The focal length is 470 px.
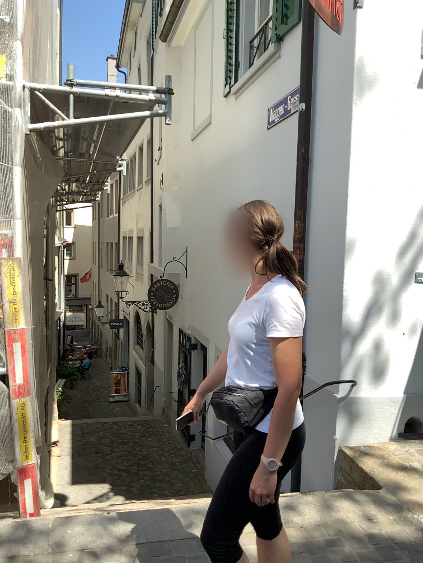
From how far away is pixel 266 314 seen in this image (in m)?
1.48

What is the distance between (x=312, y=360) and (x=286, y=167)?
1771mm

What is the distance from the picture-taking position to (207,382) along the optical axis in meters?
1.94

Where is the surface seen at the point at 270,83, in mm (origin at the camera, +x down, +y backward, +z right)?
(-1880, -4492, 560)

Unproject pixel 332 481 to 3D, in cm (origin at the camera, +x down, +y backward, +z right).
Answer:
(151, -351, 90)

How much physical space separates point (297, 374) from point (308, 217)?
101 inches

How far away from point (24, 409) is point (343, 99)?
3202 mm

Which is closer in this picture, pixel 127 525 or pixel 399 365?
pixel 127 525

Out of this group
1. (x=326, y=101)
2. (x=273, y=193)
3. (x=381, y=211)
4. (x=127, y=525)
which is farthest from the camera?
(x=273, y=193)

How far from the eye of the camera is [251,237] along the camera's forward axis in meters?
1.56

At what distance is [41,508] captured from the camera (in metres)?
3.42

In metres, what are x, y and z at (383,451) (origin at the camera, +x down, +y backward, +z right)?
(1.22, -3.36, 1.22)

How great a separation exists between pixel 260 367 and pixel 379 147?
2.41 m

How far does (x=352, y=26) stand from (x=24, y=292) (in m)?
2.96

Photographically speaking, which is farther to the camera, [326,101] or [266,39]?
[266,39]

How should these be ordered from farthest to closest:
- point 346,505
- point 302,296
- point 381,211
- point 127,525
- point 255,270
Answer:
point 381,211
point 346,505
point 127,525
point 255,270
point 302,296

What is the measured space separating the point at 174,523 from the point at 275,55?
398 cm

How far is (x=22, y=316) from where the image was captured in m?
3.33

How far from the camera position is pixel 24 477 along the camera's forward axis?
3.37 meters

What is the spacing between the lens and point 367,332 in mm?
3445

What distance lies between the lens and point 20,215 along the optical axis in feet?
10.9

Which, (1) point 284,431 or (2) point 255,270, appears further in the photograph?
(2) point 255,270

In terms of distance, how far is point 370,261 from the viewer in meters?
3.39
